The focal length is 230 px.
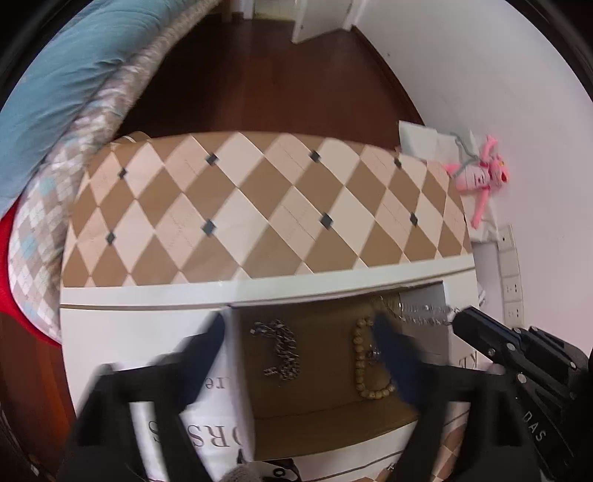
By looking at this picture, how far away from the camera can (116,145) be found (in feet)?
0.690

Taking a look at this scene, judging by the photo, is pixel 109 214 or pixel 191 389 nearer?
pixel 191 389

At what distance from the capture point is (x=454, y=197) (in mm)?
293

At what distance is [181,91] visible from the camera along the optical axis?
77.6 centimetres

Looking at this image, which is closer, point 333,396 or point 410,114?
point 333,396

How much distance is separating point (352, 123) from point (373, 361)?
99.7cm

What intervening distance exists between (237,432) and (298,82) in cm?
127.1

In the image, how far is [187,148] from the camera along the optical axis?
22.8cm

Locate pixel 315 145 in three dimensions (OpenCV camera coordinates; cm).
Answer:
(2.1, -13.2, 25.9)

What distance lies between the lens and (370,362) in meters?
0.206

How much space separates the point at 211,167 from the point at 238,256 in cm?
10.7

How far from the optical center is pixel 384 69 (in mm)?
1059

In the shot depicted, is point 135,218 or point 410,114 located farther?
point 410,114

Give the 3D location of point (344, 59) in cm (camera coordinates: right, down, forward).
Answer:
(29.9, -124.7, 106.3)

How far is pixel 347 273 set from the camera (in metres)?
0.228

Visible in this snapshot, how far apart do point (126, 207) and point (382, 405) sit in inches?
13.51

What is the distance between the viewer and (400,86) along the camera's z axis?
0.976 m

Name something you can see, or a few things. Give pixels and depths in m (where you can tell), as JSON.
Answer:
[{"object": "tan-and-cream diamond-patterned table cover", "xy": [259, 208], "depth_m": 0.227}, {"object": "chunky dark-and-silver link chain", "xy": [284, 352]}, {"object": "open cardboard box", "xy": [334, 412], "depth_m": 0.182}]
